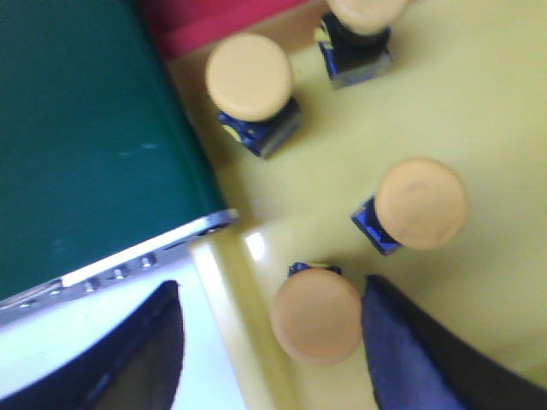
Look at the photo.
the yellow button at x=248, y=70 grip opening:
3.8 centimetres
the yellow cap at x=316, y=312 z-depth:
17.3 centimetres
est. distance the yellow cap at x=316, y=312 to the yellow tray at x=460, y=100:
16.5 centimetres
